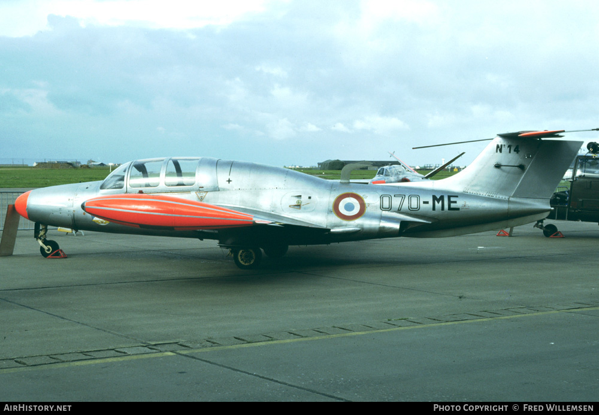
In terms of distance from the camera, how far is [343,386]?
16.3 ft

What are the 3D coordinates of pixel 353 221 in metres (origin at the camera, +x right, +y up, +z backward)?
(1.10, -0.29, -11.84)

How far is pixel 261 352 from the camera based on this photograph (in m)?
6.02

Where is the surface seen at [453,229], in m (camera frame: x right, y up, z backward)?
(3.27, -0.47, -12.34)

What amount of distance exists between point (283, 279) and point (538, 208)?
18.8 ft

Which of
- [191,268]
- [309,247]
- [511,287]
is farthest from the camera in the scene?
[309,247]

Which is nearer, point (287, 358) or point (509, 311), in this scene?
point (287, 358)

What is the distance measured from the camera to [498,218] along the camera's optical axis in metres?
12.3

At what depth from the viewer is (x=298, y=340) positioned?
21.4ft

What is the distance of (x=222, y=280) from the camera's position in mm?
10602

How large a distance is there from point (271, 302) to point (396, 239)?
10345 millimetres

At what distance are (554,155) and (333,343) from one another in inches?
324

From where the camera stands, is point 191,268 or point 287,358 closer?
point 287,358

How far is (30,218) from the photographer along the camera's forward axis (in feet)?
42.2

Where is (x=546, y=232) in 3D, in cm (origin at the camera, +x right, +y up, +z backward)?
(814, -81, -1908)

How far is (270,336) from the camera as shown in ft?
21.9

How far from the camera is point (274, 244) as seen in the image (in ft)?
38.0

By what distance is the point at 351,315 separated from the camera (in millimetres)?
7805

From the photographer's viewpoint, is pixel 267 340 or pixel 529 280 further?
pixel 529 280

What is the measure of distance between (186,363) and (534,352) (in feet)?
11.7

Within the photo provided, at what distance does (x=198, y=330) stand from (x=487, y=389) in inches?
138

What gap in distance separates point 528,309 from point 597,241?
11.1 metres

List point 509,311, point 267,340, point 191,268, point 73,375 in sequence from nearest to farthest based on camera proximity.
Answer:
point 73,375 → point 267,340 → point 509,311 → point 191,268
